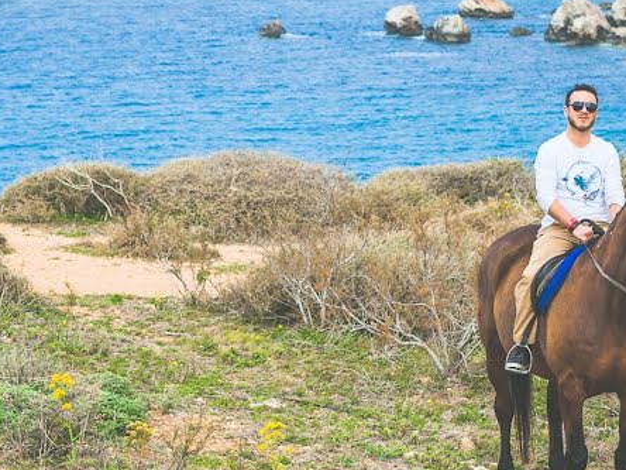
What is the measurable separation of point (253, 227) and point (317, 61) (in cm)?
5037

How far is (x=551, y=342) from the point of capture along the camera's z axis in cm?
721

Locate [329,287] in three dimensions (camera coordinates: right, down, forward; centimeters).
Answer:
(19, 60, 1293)

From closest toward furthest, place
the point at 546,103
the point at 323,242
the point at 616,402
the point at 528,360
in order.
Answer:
the point at 528,360 → the point at 616,402 → the point at 323,242 → the point at 546,103

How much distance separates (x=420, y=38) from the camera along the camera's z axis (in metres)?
77.2

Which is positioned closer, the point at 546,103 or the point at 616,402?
the point at 616,402

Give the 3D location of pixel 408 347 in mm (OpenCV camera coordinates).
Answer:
(1021, 1209, 11995)

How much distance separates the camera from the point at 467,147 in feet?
146

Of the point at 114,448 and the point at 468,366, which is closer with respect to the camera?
the point at 114,448

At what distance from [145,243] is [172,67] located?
1997 inches

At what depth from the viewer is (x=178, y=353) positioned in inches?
465

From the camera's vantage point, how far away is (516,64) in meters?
65.7

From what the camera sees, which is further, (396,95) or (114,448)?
(396,95)

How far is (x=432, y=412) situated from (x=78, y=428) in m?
3.08

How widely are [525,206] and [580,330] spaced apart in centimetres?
1241

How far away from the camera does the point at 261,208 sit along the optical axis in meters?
19.7

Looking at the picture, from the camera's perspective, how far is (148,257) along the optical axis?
17.4 meters

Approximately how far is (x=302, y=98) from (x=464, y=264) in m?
43.9

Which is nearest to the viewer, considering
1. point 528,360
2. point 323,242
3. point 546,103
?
point 528,360

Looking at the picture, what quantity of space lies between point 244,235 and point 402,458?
10.7 metres

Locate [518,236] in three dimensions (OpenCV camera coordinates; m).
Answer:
(1.51, 0.01, 8.17)

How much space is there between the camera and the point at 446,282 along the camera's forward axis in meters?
12.7

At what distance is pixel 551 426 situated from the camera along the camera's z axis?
8277 mm
